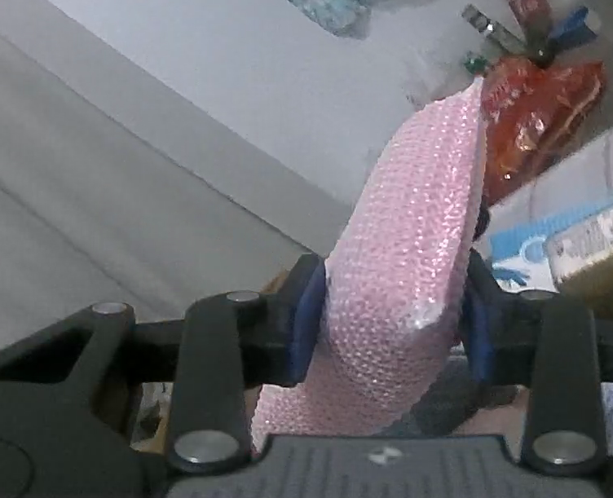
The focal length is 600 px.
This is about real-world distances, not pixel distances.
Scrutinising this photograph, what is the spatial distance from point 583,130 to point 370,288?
1328 millimetres

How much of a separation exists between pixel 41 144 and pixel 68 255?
1.095 feet

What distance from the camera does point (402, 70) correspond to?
189.5 centimetres

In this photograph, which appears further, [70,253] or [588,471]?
[70,253]

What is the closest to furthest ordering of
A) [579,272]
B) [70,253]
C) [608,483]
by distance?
1. [608,483]
2. [579,272]
3. [70,253]

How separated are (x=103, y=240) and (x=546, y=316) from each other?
170.9cm

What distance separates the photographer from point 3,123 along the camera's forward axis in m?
1.619

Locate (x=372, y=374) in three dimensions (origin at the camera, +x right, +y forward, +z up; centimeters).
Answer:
(1.3, 11.9, -2.5)

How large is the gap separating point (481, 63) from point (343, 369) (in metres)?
1.796

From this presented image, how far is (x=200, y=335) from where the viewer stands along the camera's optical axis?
0.089m

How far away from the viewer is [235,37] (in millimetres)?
1785

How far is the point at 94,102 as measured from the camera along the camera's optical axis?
1.695 meters

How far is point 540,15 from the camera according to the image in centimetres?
162.6

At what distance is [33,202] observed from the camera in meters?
1.620

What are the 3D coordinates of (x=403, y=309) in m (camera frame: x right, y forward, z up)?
(0.018, 0.112, -0.012)

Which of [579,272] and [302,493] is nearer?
[302,493]

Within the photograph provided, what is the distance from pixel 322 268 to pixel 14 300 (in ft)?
5.517

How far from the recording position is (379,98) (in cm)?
193.1

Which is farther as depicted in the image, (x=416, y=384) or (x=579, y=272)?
(x=579, y=272)

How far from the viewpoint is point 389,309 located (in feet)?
0.371

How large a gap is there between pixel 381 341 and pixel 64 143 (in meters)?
1.757

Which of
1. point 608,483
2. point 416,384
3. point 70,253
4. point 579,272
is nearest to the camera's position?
point 608,483

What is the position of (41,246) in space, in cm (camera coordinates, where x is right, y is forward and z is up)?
(-76.5, 163.2, -2.2)
